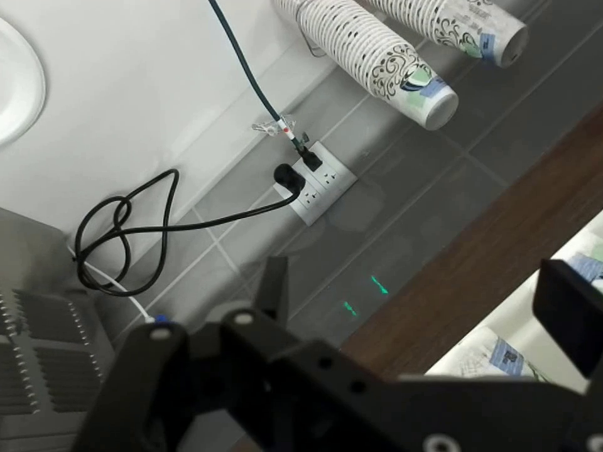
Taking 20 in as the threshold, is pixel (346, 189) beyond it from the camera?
yep
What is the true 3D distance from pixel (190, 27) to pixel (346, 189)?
Roughly 37.0 cm.
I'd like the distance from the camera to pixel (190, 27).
Roughly 77.1 cm.
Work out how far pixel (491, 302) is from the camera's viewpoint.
Roughly 31.0 cm.
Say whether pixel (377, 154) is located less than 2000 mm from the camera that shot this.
yep
